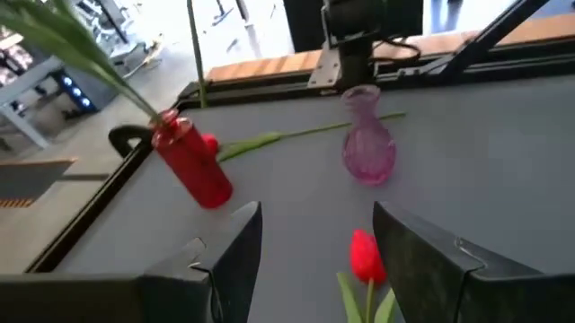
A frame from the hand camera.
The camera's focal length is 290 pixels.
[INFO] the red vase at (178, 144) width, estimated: 1.8 inches
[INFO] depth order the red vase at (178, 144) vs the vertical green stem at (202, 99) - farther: the vertical green stem
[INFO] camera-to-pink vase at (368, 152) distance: 12.0 inches
